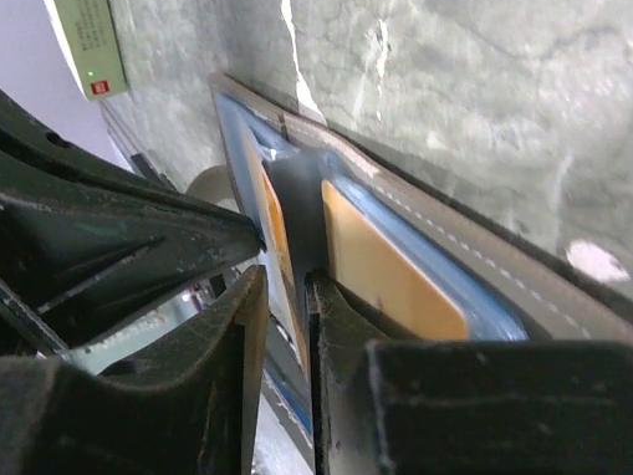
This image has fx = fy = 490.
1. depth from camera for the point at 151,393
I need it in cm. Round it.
It's roughly 4 cm from the lens.
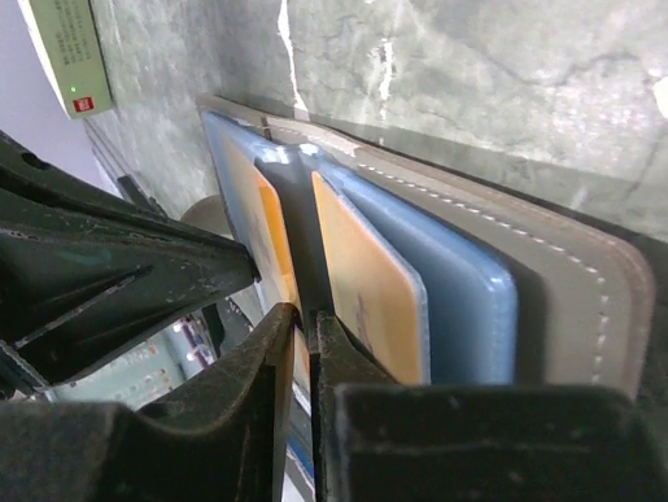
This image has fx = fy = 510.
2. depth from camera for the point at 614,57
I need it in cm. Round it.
It's roughly 6 cm from the lens.
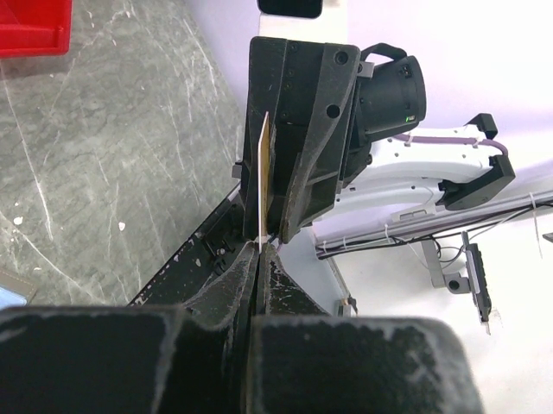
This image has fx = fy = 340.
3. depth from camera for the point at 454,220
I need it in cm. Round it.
It's roughly 75 cm from the lens.
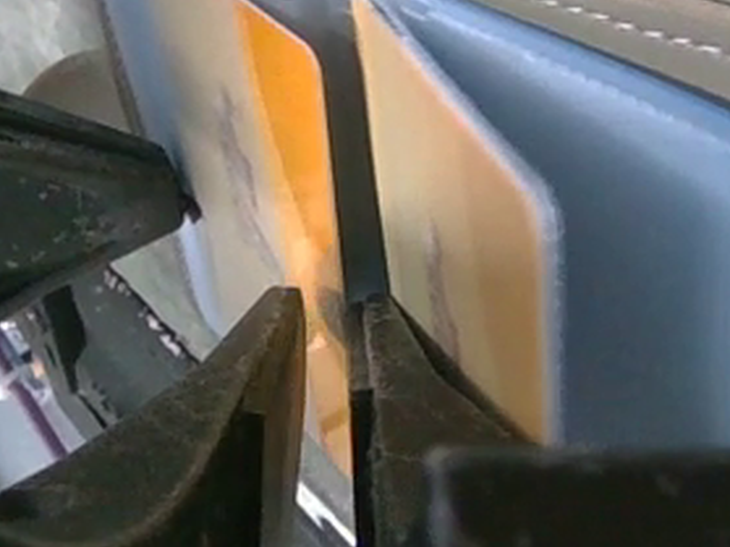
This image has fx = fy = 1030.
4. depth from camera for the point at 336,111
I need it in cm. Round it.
It's roughly 13 cm from the lens.
